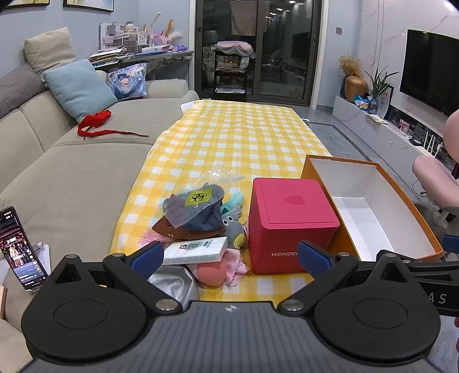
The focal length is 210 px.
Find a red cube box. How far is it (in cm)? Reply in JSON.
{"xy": [290, 227], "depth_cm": 27.3}
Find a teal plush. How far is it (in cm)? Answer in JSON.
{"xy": [235, 201], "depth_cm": 44.5}
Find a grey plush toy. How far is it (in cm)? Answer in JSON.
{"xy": [234, 229], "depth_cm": 36.6}
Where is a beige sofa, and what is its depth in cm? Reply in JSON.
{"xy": [72, 172], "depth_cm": 55.6}
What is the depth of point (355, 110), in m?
2.051
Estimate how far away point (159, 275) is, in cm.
31.1
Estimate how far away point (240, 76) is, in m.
2.455
